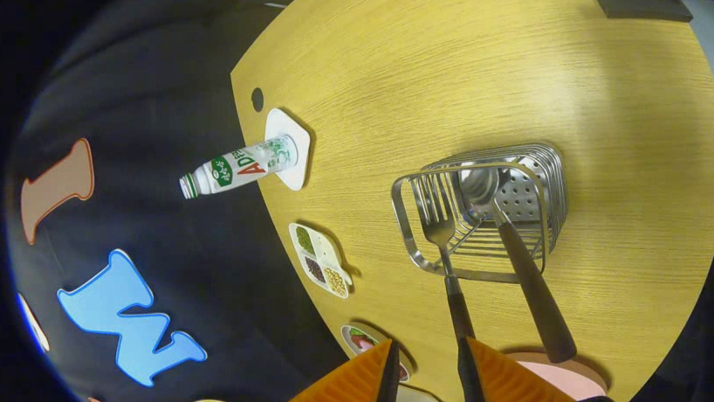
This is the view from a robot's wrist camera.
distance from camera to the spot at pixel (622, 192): 13.6 cm
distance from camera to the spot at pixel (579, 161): 15.9 cm
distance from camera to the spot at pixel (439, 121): 24.8 cm
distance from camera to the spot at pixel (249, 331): 61.0 cm
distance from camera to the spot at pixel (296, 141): 44.8 cm
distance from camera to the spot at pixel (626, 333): 14.9 cm
